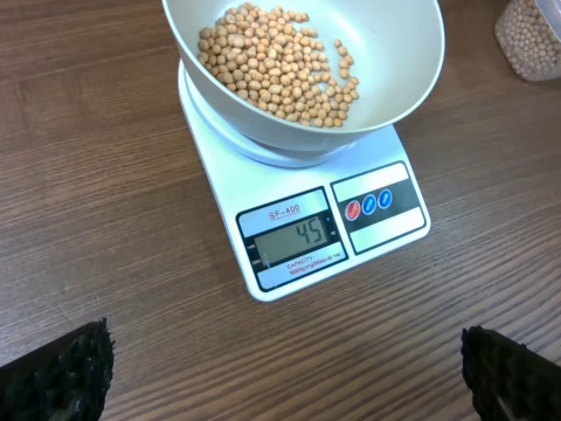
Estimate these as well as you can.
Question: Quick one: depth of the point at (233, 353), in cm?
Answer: The point at (233, 353) appears at a camera distance of 25 centimetres.

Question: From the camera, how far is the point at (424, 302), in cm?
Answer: The distance between the lens and the point at (424, 302) is 29 centimetres.

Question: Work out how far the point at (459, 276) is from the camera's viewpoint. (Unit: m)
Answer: Relative to the camera, the point at (459, 276) sits at a depth of 0.30 metres.

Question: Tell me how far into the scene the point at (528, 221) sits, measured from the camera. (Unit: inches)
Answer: In camera coordinates, the point at (528, 221) has a depth of 13 inches.

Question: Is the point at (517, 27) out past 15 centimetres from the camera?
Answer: Yes

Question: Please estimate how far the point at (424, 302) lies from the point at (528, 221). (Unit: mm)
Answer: The real-world distance between the point at (424, 302) and the point at (528, 221) is approximately 134 millimetres.

